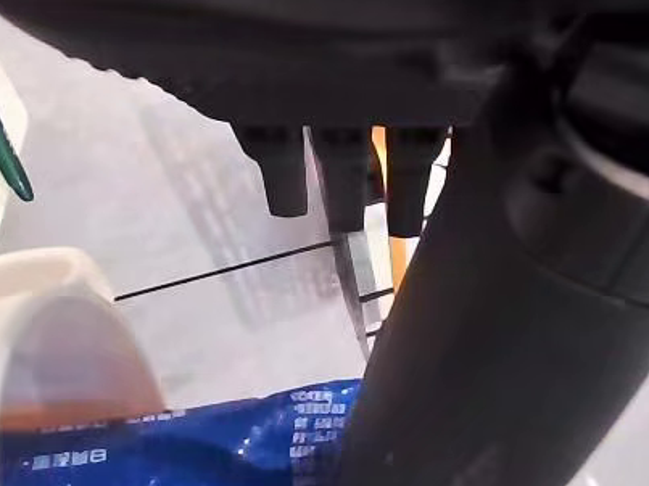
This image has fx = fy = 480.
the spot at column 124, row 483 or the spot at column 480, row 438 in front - the spot at column 480, row 438
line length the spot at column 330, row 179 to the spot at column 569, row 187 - 4.0 in
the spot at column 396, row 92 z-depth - 2.7 in
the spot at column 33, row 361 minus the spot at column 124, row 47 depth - 2.6 in
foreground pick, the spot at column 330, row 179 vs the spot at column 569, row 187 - the spot at column 569, row 187
